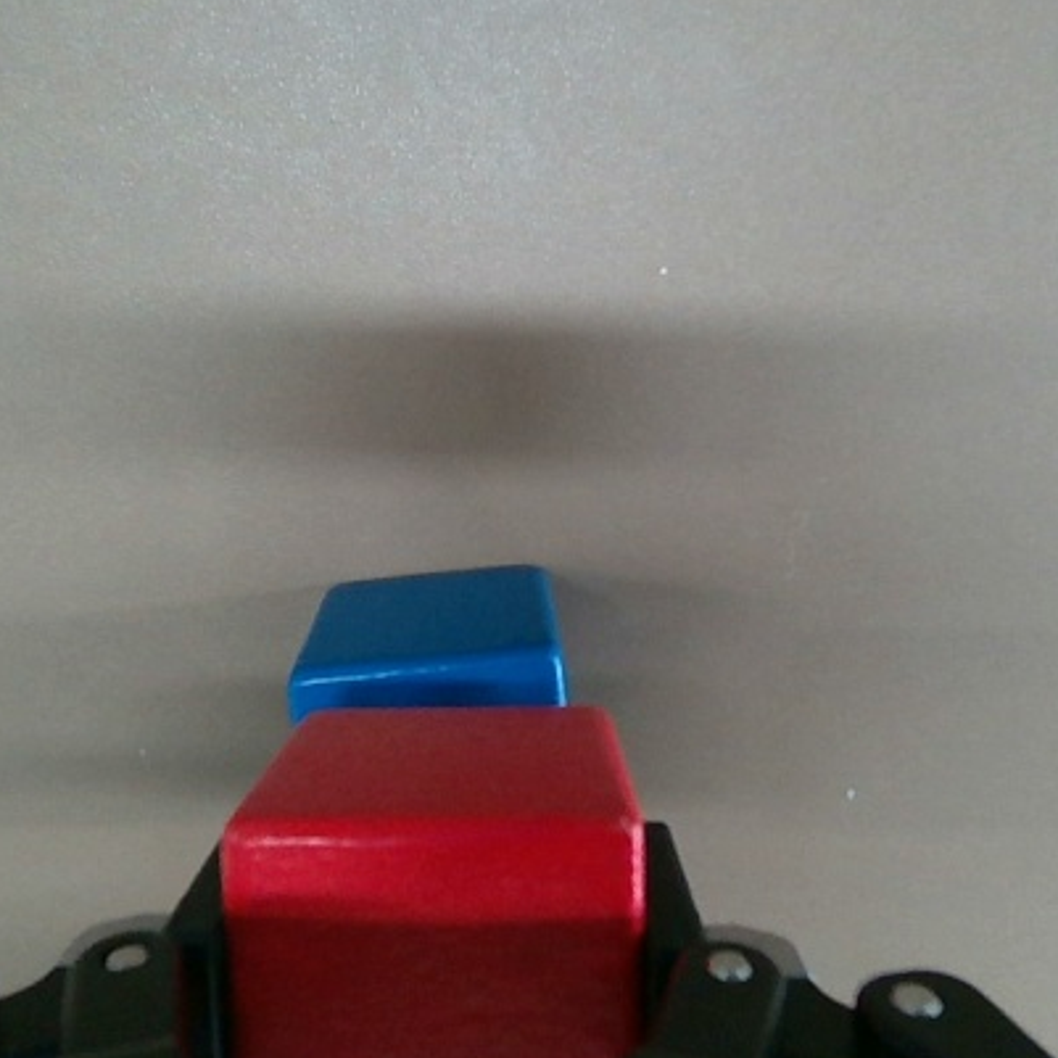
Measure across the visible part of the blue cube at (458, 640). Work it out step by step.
True span: about 4.9 cm
Edges: (300, 650), (561, 634)
Span in the image = sqrt((561 - 300)^2 + (650 - 634)^2) = 261 px
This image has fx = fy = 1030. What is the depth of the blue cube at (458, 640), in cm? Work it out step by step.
Depth = focal length * true span / span in the image = 1030 * 4.9 / 261 = 19.3 cm
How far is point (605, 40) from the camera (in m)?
0.201
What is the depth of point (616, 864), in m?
0.125
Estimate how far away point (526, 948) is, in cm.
12.5
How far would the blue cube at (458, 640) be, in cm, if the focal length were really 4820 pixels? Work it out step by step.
Depth = focal length * true span / span in the image = 4820 * 4.9 / 261 = 90.5 cm
